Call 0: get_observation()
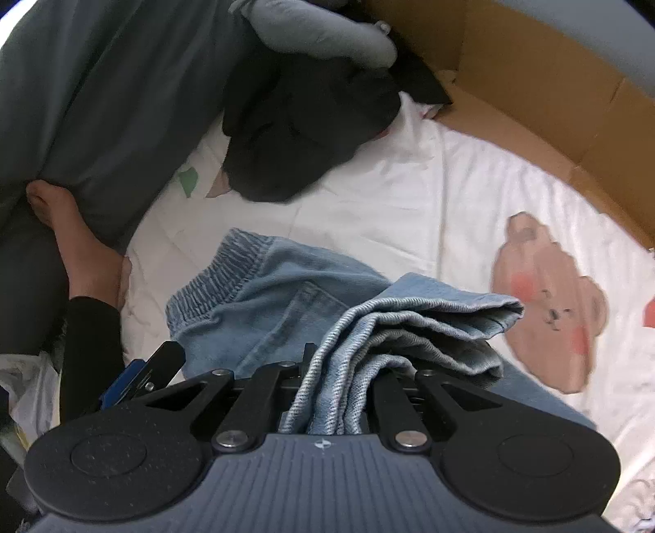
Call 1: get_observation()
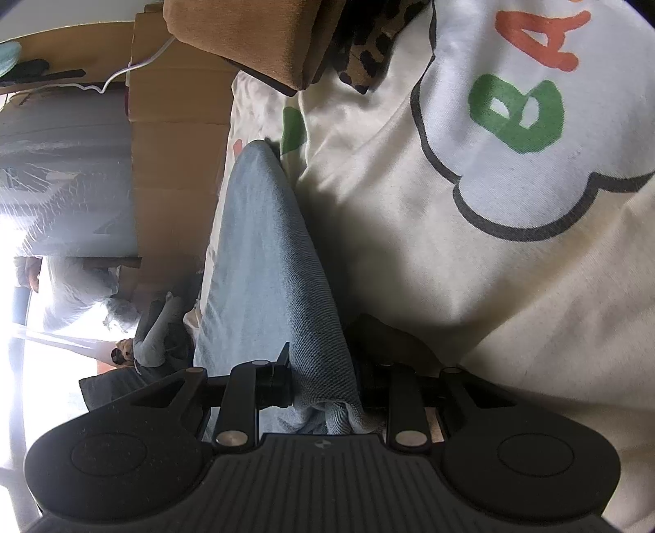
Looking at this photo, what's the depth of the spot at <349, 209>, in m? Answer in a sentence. The camera is 0.157 m from the spot at <349, 209>.
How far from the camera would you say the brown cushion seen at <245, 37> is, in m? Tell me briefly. Looks like 0.118 m.
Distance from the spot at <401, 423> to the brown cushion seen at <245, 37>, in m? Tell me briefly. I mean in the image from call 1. ~0.178 m
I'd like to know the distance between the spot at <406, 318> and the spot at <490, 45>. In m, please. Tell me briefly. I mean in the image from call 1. Roughly 0.118 m in a straight line.
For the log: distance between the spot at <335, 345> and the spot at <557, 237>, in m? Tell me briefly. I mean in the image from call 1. About 0.078 m, straight-line.
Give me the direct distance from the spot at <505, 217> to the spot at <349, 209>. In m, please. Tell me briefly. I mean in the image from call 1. approx 0.090 m
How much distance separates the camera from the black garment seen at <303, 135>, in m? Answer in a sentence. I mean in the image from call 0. It's 0.384 m away.
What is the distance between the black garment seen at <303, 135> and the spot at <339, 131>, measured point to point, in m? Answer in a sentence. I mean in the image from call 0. My estimate is 0.050 m.
